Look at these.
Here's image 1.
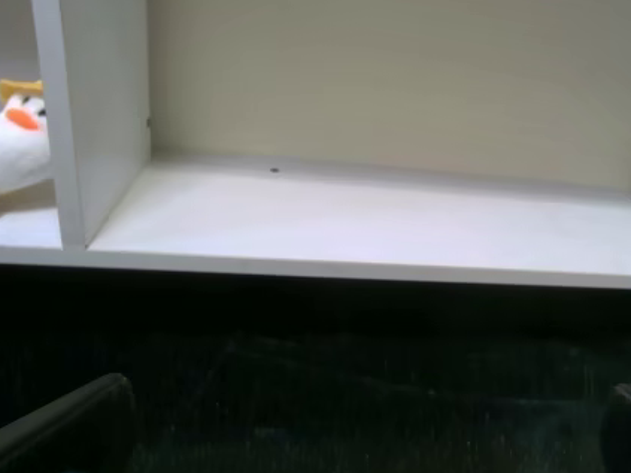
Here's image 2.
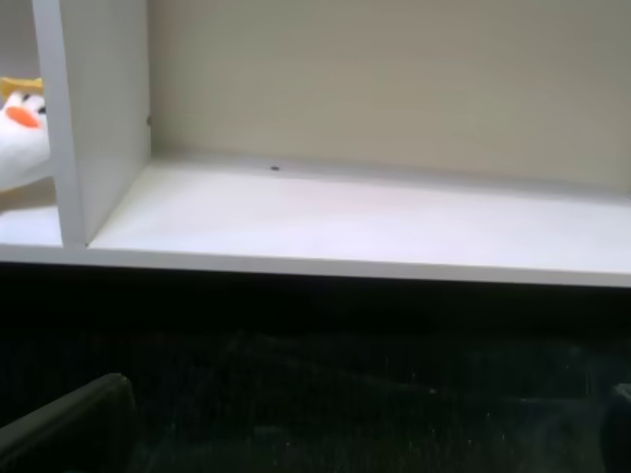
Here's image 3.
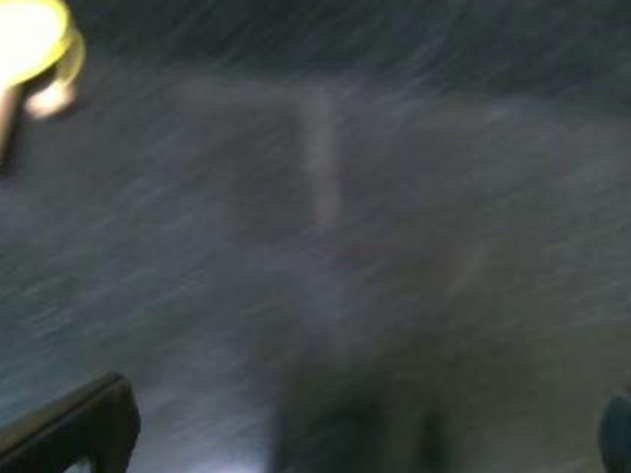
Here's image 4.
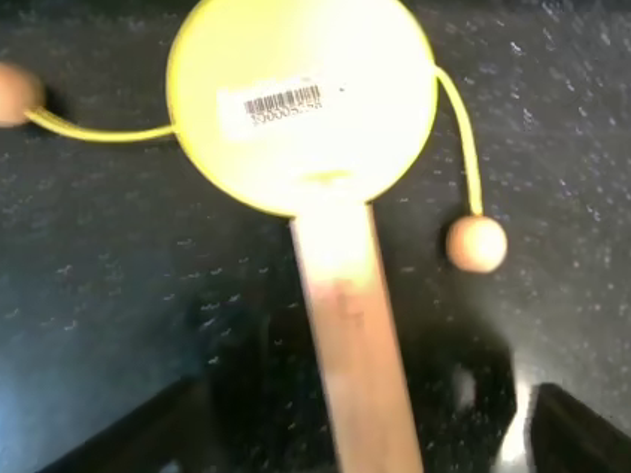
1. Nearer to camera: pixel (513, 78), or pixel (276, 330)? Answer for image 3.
pixel (276, 330)
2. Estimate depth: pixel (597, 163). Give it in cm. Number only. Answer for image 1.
50.0
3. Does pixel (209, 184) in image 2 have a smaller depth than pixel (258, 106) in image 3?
no
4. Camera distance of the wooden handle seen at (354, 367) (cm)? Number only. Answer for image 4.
8.9
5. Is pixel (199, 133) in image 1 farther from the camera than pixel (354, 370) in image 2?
yes
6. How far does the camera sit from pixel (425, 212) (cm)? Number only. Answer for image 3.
22.0
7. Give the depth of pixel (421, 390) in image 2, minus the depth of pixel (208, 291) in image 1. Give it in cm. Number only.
-9.8
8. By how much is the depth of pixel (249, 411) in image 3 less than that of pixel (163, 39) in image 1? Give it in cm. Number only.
24.4
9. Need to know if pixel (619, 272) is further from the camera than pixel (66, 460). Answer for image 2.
yes
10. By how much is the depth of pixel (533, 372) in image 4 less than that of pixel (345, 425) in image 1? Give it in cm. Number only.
20.9
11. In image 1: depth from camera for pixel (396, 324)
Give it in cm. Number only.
41.1
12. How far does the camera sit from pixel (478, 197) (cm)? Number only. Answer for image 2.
44.1
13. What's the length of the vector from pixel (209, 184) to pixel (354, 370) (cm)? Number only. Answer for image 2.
18.9
